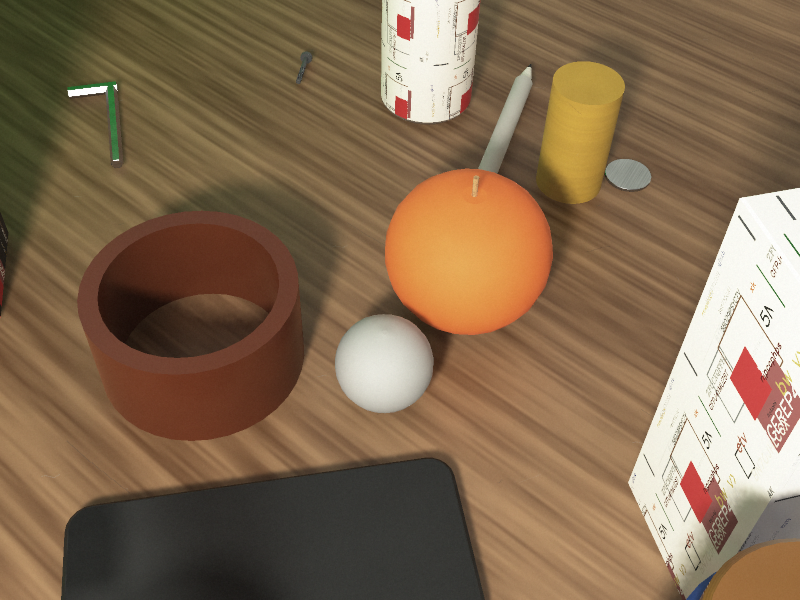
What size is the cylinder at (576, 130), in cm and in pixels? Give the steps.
Physical size ~ 7.3 cm
Edges: (560, 201), (593, 62)
Size in pixels = sqrt((593 - 560)**2 + (201 - 62)**2) = 143 px
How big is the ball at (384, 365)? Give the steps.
Physical size ~ 4.1 cm
Edges: (384, 314), (384, 412)
Size in pixels = 412 - 314 = 98 px
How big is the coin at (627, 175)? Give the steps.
Physical size ~ 2.5 cm
Edges: (605, 175), (650, 175)
Size in pixels = 650 - 605 = 45 px
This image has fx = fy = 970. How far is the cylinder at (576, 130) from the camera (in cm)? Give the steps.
Depth = focal length * physical size / size in pixels = 970 * 7.3 / 143 = 49.5 cm
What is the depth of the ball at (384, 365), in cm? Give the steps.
Depth = focal length * physical size / size in pixels = 970 * 4.1 / 98 = 40.6 cm
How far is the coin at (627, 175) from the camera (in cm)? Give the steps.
Depth = focal length * physical size / size in pixels = 970 * 2.5 / 45 = 53.9 cm
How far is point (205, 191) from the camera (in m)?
0.521
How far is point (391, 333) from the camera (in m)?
0.405
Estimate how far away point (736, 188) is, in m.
0.532
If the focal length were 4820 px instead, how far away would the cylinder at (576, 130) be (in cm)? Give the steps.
Depth = focal length * physical size / size in pixels = 4820 * 7.3 / 143 = 246.1 cm
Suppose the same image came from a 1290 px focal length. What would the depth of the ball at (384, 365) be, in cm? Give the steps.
Depth = focal length * physical size / size in pixels = 1290 * 4.1 / 98 = 54.0 cm
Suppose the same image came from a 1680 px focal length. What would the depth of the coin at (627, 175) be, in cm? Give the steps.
Depth = focal length * physical size / size in pixels = 1680 * 2.5 / 45 = 93.3 cm
